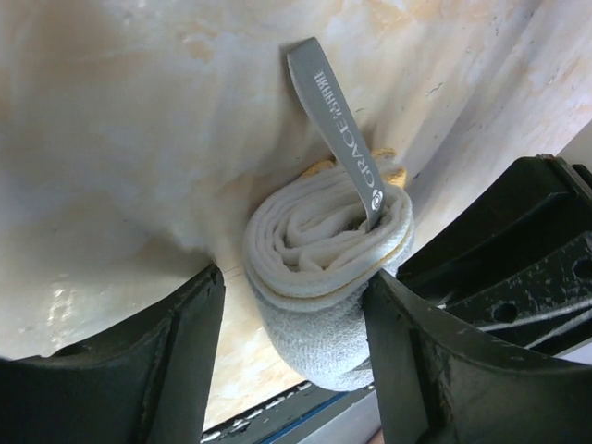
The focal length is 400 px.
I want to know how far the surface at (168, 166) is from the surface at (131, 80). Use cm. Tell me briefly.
Around 2.6 centimetres.
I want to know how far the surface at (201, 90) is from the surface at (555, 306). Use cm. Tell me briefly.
Around 14.4 centimetres.
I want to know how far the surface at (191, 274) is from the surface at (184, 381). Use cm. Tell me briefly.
Around 5.2 centimetres.
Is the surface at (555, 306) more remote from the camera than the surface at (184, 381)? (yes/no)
Yes
